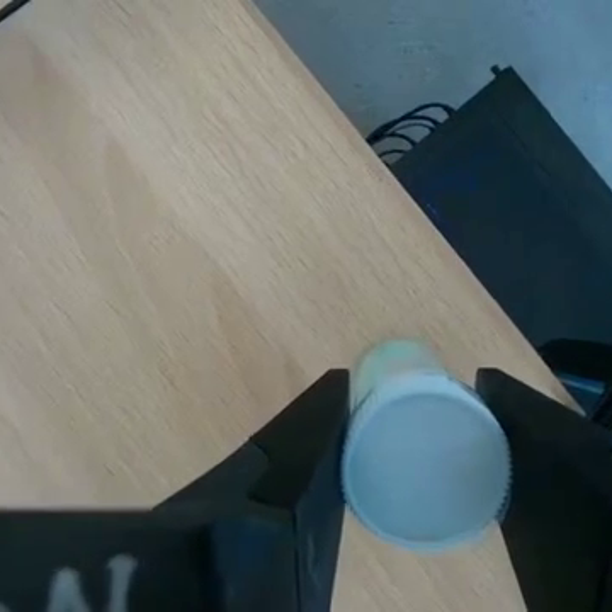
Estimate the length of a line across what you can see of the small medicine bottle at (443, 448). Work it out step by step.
Physical size ~ 2.5 cm
Endpoints: (345, 437), (509, 456)
Size in the image = sqrt((509 - 345)**2 + (456 - 437)**2) = 165 px
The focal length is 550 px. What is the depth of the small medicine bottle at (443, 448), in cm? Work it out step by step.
Depth = focal length * physical size / size in the image = 550 * 2.5 / 165 = 8.3 cm
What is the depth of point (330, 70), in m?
1.110
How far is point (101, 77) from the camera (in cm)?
14.1
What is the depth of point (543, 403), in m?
0.090
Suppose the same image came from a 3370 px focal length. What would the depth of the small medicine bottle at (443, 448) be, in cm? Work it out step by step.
Depth = focal length * physical size / size in the image = 3370 * 2.5 / 165 = 51.1 cm
